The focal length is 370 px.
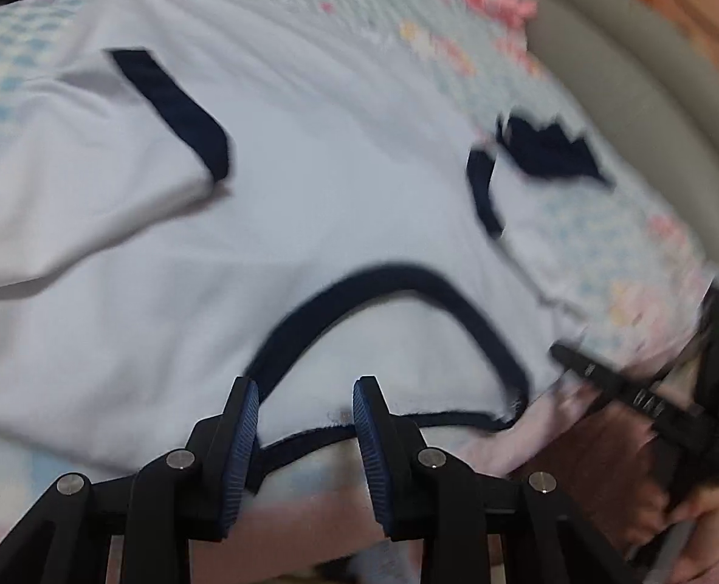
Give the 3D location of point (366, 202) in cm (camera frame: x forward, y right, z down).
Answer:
(21.0, 0.5, -5.1)

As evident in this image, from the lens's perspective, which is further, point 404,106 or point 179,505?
point 404,106

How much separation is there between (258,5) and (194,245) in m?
0.430

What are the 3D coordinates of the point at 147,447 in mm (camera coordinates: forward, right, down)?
(104, -70, 54)

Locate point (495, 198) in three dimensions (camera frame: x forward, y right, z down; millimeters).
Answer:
(293, 116, -77)

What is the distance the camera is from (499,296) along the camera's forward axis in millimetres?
232

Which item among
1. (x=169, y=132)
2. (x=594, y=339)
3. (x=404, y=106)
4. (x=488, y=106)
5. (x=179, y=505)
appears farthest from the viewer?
(x=488, y=106)

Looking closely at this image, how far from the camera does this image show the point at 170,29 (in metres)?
0.241

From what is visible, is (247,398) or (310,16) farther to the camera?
(310,16)

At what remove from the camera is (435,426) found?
17.1 cm

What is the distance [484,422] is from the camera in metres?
0.188

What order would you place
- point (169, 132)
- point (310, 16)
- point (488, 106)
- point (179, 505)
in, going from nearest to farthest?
point (179, 505) → point (169, 132) → point (310, 16) → point (488, 106)

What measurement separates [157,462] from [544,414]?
25.8cm

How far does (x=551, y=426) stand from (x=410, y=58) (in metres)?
0.539

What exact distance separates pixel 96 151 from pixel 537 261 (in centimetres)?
30.7

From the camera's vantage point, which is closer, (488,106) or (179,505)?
(179,505)

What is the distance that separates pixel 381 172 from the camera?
236 mm

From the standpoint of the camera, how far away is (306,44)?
349 mm

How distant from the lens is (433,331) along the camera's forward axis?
0.628ft

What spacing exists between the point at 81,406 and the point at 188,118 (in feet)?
0.442

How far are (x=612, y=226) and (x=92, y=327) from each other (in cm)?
52.7

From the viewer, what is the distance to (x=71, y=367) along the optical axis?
9.8 centimetres

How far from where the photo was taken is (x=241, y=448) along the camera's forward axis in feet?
0.290
